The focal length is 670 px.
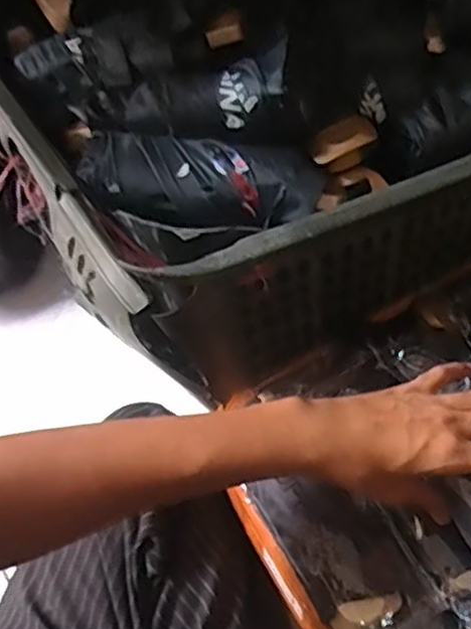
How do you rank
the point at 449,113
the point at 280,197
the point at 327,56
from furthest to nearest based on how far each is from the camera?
the point at 327,56
the point at 449,113
the point at 280,197

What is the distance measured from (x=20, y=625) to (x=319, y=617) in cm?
24.6

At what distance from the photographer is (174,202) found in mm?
464

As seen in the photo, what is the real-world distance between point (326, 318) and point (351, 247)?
0.297 ft

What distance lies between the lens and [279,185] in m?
0.45

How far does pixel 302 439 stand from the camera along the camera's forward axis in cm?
37.8

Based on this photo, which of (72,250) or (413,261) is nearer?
(72,250)

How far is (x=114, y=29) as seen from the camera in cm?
51.8

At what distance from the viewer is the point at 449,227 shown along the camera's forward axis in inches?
20.17

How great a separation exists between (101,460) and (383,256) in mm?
254

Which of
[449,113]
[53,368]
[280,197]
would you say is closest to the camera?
[280,197]

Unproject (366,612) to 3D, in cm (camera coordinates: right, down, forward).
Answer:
(8.6, 19.7, 41.3)

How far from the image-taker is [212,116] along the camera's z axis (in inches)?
18.58

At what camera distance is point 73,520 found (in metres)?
0.36

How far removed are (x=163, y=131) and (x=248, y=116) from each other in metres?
0.06

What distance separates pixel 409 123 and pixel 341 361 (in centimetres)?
18.4

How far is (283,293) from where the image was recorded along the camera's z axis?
19.48 inches

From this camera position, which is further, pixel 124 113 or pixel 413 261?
pixel 413 261

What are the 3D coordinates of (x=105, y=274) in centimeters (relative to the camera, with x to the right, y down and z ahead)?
(-7.9, -2.3, 44.6)

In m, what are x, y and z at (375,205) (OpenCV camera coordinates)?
(0.093, -0.070, 0.441)

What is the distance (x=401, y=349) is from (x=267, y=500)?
15.7cm

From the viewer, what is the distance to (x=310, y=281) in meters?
0.49

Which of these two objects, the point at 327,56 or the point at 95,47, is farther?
the point at 327,56
